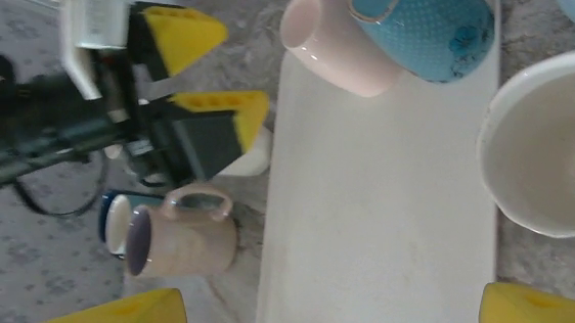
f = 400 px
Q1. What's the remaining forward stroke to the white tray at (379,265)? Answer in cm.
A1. approx. 21.7 centimeters

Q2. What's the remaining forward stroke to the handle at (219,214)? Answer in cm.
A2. approx. 36.4 centimeters

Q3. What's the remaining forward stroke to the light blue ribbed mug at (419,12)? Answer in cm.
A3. approx. 21.8 centimeters

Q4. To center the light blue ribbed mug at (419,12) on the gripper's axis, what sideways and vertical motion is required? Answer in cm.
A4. 6.2 centimeters to the right, 4.3 centimeters up

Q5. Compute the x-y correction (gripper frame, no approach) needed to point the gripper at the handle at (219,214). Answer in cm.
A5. 14.1 centimeters to the left, 21.8 centimeters down

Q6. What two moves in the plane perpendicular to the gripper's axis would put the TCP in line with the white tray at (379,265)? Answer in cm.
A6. 4.6 centimeters to the right, 17.6 centimeters down

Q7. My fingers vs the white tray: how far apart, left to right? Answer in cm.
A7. 4.6 centimeters to the right

